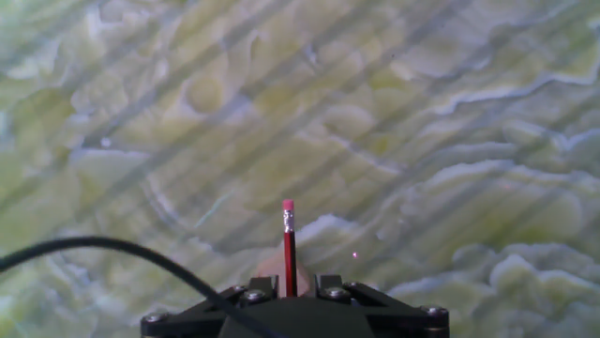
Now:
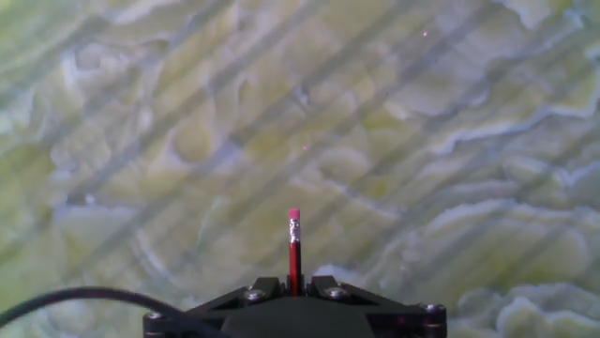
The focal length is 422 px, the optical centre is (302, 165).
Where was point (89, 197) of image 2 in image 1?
[105, 140]
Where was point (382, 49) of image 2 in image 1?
[390, 12]
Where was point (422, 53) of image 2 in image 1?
[428, 17]
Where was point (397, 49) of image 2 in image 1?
[404, 13]
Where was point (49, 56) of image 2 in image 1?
[74, 8]
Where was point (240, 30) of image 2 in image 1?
out of view
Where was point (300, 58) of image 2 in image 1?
[310, 18]
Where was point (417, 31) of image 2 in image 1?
out of view
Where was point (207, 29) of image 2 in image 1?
out of view
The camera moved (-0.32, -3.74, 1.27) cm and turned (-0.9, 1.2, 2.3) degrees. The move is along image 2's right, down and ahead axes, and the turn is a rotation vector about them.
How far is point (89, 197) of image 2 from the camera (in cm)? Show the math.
Same point in image 1: (105, 140)
Lens distortion: small
Corrected for the turn = (105, 140) rotated by (0.9, -1.2, -2.3) degrees = (93, 141)
Disparity in y = 141 − 197 = -56 px
Pixels from centre = 141 − 165 = -24 px
Depth = (focal length × move down − pixels from centre × move ahead) / disparity = (422 × (-3.74) − (-24) × 1.27) / (-56) = (-1578.28 − (-30.48)) / (-56) = -1547.8 / (-56) = 27.6 cm
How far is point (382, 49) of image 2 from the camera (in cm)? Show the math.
Same point in image 1: (390, 12)
Lens distortion: small
Corrected for the turn = (390, 12) rotated by (0.9, -1.2, -2.3) degrees = (375, 2)
Disparity in y = 2 − 49 = -47 px
Pixels from centre = 2 − 165 = -163 px
Depth = (focal length × move down − pixels from centre × move ahead) / disparity = (422 × (-3.74) − (-163) × 1.27) / (-47) = (-1578.28 − (-207.01)) / (-47) = -1371.27 / (-47) = 29.2 cm
